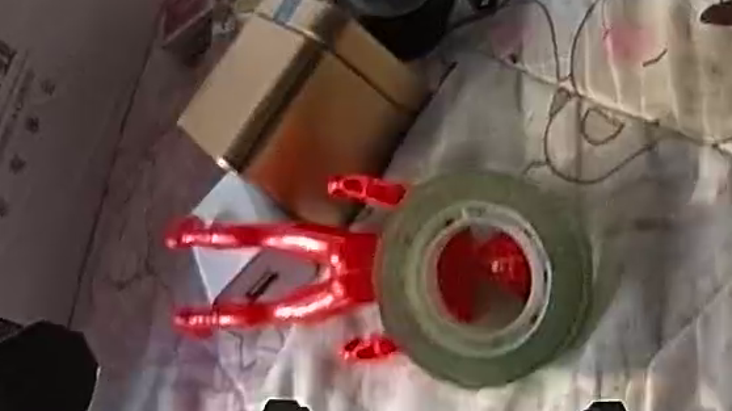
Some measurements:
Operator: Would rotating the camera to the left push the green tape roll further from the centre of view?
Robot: yes
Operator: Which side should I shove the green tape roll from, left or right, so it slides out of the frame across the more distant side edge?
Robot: right
